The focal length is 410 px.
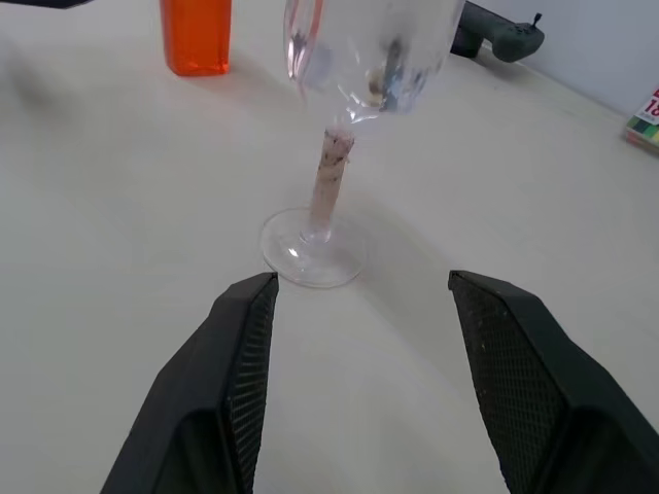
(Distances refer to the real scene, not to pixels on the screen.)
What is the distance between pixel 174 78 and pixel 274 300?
329mm

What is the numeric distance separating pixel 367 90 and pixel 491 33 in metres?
0.471

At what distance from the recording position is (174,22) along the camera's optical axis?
32.9 centimetres

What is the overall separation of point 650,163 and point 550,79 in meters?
0.206

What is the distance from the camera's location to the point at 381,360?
190 millimetres

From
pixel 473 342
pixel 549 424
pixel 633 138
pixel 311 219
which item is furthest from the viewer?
pixel 633 138

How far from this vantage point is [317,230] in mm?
237

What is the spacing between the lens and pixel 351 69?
5.99 inches

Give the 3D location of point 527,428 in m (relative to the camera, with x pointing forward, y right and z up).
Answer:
(0.065, 0.033, -0.029)

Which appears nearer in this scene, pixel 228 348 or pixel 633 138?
pixel 228 348

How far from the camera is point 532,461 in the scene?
0.064 metres

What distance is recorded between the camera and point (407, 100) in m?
0.165

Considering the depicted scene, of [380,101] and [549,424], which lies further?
[380,101]

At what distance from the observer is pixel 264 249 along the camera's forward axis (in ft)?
0.751

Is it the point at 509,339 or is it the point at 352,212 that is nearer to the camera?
the point at 509,339

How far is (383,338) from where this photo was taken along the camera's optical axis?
0.202m

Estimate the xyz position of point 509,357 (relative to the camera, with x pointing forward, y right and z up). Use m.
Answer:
(0.071, 0.033, -0.019)

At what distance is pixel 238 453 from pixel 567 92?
66.6 centimetres

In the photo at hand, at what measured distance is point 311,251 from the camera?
0.235 metres

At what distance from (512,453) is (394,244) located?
0.190 metres

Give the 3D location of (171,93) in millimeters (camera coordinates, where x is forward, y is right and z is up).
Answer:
(337, -128, 130)

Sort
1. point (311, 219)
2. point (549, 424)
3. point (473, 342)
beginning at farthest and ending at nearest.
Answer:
point (311, 219), point (473, 342), point (549, 424)
